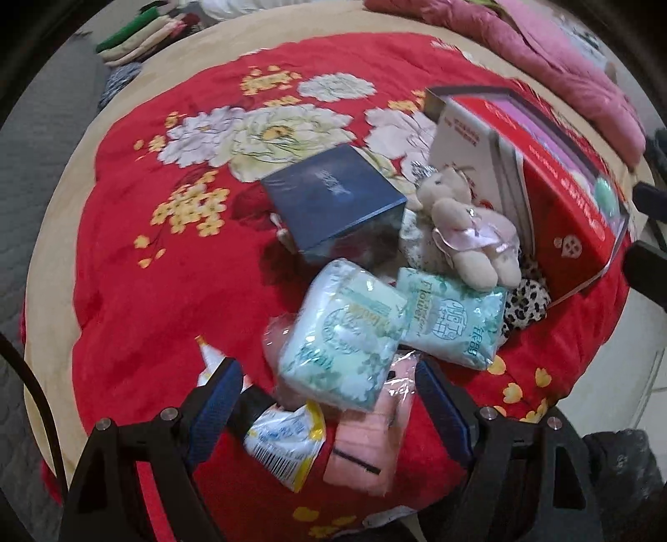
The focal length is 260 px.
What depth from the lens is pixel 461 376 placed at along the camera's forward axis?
0.154 meters

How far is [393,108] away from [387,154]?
0.107m

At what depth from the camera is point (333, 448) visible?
0.140m

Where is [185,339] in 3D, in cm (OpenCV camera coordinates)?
(-11.9, 3.9, 18.3)

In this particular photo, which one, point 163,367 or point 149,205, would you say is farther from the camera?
point 149,205

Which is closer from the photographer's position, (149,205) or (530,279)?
(530,279)

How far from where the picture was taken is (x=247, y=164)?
0.240 meters

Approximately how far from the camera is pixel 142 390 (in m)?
0.167

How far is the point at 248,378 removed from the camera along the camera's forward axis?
16.9 cm

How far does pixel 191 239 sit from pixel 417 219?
19.9cm

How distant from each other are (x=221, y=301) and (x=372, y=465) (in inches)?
6.43

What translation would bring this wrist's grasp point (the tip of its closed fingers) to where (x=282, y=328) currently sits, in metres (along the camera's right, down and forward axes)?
(-0.031, -0.011, 0.028)

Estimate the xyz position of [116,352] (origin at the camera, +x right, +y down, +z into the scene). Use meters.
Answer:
(-0.203, 0.058, 0.174)

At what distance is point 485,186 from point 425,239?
0.248ft

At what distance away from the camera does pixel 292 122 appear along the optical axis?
0.868 ft

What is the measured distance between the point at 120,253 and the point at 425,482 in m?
0.358

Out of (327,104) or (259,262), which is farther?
(327,104)

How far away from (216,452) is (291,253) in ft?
0.568

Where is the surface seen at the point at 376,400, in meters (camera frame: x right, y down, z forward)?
(0.024, 0.059, 0.128)

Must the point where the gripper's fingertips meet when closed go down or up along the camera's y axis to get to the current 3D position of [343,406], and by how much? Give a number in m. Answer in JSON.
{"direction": "down", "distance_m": 0.027}

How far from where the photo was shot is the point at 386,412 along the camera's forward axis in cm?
14.0

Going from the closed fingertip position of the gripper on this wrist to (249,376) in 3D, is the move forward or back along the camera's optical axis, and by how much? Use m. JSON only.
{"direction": "forward", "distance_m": 0.044}

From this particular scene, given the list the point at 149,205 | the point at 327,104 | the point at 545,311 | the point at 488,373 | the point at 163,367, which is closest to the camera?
the point at 545,311

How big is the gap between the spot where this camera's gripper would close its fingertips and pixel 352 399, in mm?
25

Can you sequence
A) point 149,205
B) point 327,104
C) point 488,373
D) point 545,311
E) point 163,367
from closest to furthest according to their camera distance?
point 545,311 → point 488,373 → point 163,367 → point 149,205 → point 327,104

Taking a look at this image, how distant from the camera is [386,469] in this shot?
124 mm

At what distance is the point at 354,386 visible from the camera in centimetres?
12.5
